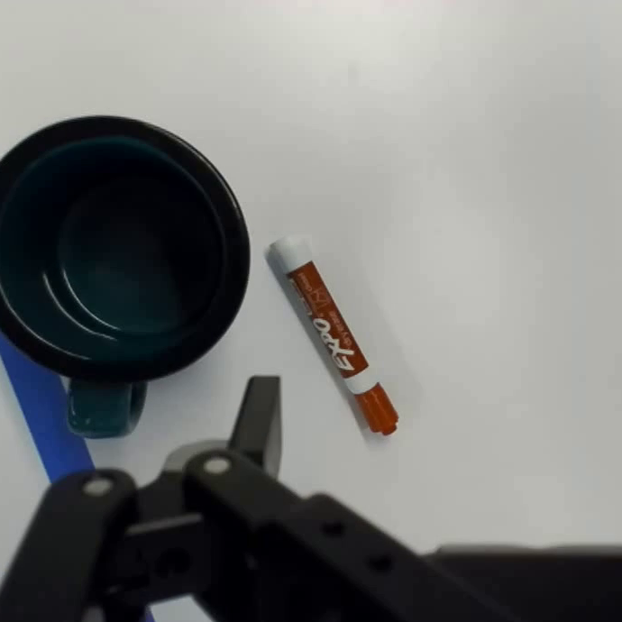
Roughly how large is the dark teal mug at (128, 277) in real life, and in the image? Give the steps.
Real span ≈ 10.4 cm
Endpoints: (27, 139), (190, 362)
Span in the image = √((190 - 27)² + (362 - 139)²) = 276 px
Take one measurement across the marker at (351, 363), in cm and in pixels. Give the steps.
Real span ≈ 11.9 cm
Endpoints: (285, 237), (388, 434)
Span in the image = √((388 - 285)² + (434 - 237)²) = 222 px
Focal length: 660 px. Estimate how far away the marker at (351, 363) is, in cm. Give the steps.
Distance = focal length · real span / span in the image = 660 · 11.9 / 222 = 35.4 cm
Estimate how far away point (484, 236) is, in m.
0.370
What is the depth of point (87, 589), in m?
0.086
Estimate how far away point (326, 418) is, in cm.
36.9
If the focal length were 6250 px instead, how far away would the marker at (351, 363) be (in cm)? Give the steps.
Distance = focal length · real span / span in the image = 6250 · 11.9 / 222 = 335.0 cm
